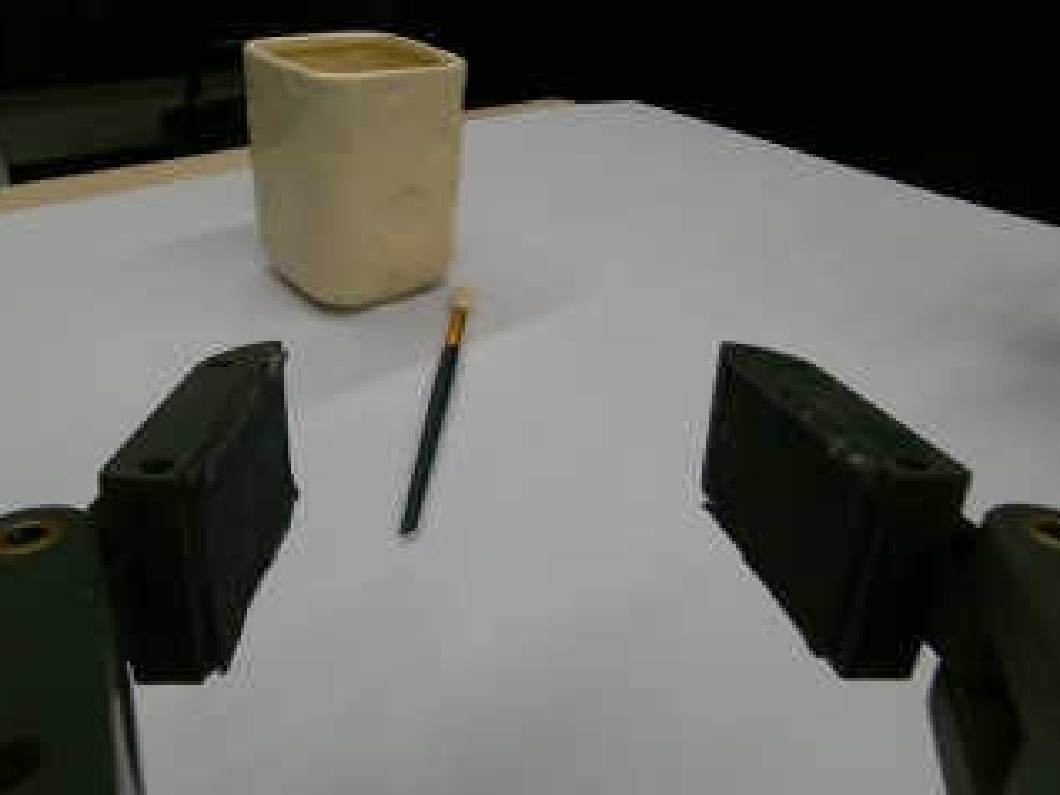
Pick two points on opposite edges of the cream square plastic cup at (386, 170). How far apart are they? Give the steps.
Physical span ≈ 9.6 cm
Edge pixels: (255, 170), (459, 170)
Span in pixels = 459 - 255 = 204 px
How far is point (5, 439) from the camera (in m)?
0.26
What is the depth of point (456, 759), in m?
0.18
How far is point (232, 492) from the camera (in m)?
0.08
